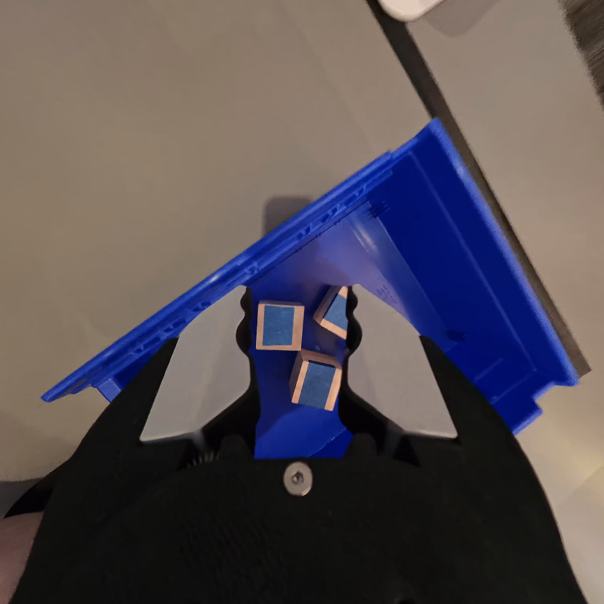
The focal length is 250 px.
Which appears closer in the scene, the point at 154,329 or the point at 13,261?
the point at 154,329

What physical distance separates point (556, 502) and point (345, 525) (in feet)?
1.547

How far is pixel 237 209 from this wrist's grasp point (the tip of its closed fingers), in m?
0.139

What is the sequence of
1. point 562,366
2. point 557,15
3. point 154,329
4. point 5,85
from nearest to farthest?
point 154,329 → point 562,366 → point 5,85 → point 557,15

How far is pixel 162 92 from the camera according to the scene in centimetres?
22.2

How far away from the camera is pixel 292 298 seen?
0.253 m

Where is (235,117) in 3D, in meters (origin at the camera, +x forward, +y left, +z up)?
(0.232, 0.061, 0.169)

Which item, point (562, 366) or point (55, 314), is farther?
point (55, 314)

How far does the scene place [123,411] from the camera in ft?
0.220

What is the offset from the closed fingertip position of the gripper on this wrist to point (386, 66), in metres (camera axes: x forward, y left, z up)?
(0.099, -0.083, 0.221)

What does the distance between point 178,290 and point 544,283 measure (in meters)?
0.399

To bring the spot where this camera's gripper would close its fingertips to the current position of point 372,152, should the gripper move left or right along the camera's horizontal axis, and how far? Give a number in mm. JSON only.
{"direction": "right", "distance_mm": 72}

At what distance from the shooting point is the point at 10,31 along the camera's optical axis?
20.4 cm

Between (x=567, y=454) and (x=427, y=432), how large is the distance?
42.7 cm

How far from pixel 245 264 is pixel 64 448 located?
265mm

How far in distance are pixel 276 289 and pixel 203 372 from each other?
0.573 ft

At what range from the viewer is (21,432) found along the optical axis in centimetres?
23.4

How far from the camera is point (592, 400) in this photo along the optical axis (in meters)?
0.316

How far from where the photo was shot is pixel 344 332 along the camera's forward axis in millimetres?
222

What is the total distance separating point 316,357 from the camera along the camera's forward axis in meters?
0.241

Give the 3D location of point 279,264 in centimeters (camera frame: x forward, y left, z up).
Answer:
(24.7, 2.2, 3.7)

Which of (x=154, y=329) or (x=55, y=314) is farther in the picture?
(x=55, y=314)

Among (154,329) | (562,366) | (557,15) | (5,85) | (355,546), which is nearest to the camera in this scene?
(355,546)

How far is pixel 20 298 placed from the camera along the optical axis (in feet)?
0.734

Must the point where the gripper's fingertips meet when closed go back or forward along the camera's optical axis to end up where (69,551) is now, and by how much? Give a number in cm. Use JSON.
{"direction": "back", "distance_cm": 10.1}

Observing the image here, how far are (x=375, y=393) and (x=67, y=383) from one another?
0.167 m

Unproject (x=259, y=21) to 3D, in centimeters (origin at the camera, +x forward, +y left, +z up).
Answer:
(22.6, 3.8, 25.0)
